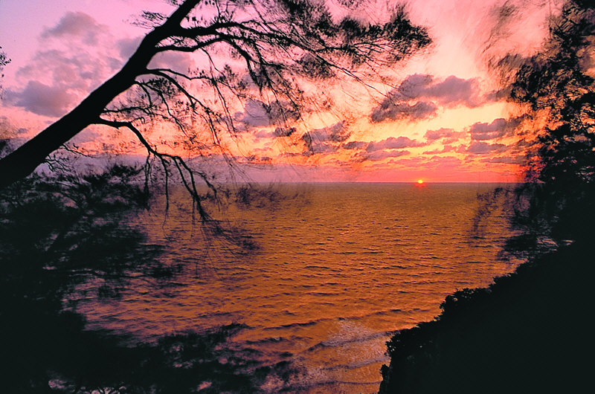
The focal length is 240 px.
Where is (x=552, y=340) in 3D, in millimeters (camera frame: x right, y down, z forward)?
(4048, 2287, 3756)

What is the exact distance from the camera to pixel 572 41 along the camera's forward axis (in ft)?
27.8

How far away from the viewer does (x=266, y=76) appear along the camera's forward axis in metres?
4.34

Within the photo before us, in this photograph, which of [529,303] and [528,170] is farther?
[528,170]

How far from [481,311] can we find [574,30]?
1075cm

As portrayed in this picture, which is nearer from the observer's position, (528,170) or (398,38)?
(398,38)

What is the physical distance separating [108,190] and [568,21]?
16.1 meters

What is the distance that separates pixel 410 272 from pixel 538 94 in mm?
12787

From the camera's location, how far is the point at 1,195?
4.85 meters

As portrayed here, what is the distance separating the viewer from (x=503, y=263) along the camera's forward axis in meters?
19.2

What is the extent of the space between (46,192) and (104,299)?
998 centimetres

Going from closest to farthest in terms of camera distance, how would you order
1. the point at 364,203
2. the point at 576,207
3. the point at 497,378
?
the point at 497,378
the point at 576,207
the point at 364,203

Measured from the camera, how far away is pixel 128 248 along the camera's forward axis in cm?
948

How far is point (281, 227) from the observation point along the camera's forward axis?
37.6 metres

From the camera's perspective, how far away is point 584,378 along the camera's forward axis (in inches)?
122

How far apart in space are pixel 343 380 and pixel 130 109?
30.7ft

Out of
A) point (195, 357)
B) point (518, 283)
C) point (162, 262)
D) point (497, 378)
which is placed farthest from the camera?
point (162, 262)

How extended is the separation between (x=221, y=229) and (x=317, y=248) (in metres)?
20.1

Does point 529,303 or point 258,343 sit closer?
point 529,303

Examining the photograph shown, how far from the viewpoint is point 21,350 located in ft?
21.6

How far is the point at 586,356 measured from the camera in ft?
11.1

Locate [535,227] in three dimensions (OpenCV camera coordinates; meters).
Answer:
(14.41, 1.83, 14.33)

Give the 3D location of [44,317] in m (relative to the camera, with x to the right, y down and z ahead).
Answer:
(-8.06, 3.86, 7.54)
